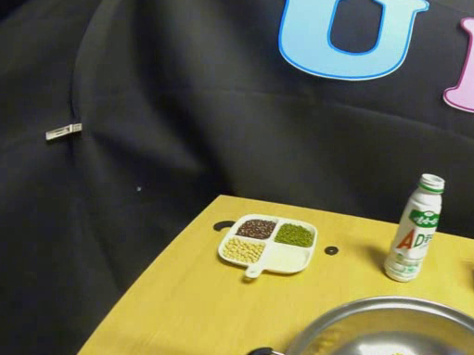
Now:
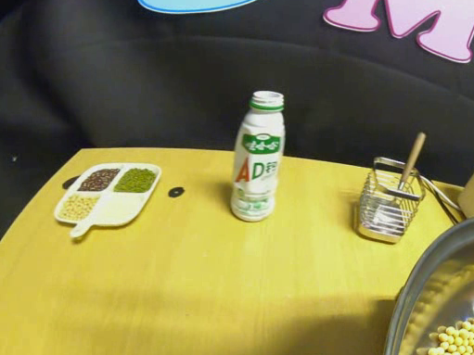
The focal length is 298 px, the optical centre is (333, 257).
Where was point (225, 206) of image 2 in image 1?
[378, 267]
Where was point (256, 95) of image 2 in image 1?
[424, 178]
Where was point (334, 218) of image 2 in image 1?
[461, 281]
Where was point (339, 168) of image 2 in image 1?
[463, 241]
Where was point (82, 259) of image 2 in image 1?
[255, 298]
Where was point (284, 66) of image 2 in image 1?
[411, 141]
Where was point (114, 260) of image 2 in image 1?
[288, 302]
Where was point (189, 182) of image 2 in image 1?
[340, 242]
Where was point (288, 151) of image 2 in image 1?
hidden
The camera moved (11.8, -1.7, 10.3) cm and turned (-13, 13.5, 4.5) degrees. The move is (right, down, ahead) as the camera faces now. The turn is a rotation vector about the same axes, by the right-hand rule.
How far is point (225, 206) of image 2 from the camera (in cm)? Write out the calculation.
Match in image 1: (378, 267)
Lens distortion: too large to triangulate
Depth ≈ 43.7 cm
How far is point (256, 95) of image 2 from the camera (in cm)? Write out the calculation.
Match in image 1: (424, 178)
Lens distortion: too large to triangulate
Depth ≈ 29.6 cm
